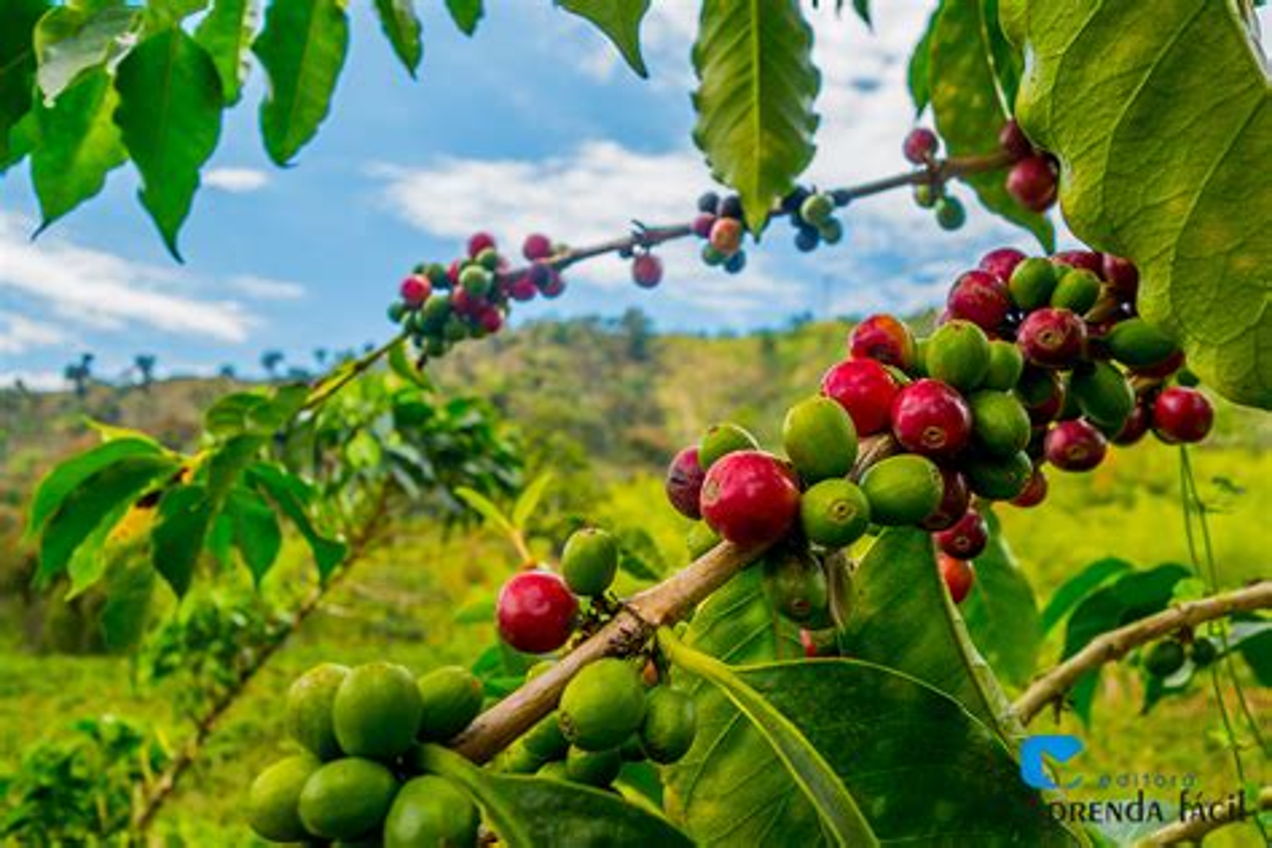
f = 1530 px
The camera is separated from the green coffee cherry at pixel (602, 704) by 0.218 m.
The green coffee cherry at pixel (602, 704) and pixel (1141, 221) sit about 0.105 m from each other.
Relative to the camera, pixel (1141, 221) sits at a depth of 0.222 m.
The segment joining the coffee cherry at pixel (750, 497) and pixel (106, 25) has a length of 0.208 m.
